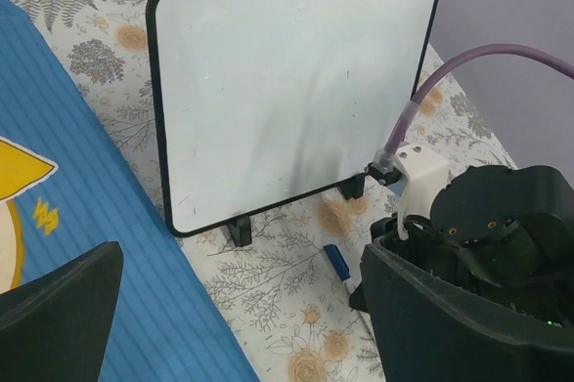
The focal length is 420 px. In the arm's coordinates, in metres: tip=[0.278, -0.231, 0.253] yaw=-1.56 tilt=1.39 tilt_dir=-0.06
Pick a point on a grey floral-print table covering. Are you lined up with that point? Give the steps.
Grey floral-print table covering: at (274, 287)
Spot straight below the gripper: (148, 350)
Offset right in the image ~ 0.119 m
Offset up in the image ~ 0.070 m
Image right, in the arm's axes = (cos(yaw), sin(yaw)) = (cos(-1.56), sin(-1.56)) = (0.011, -1.000)
Image up, in the arm's axes = (-sin(yaw), cos(yaw)) = (1.000, 0.011)
Move = offset right * image right + offset up * image up = 0.119 * (0.011, -1.000) + 0.070 * (1.000, 0.011) = (0.071, -0.118) m
Target = tip + move = (0.278, -0.231) + (0.071, -0.118) = (0.349, -0.349) m
Length of the move = sqrt(0.071**2 + (-0.118)**2) = 0.138 m
Lined up (within 0.02 m)? 0.138 >= 0.02, so no
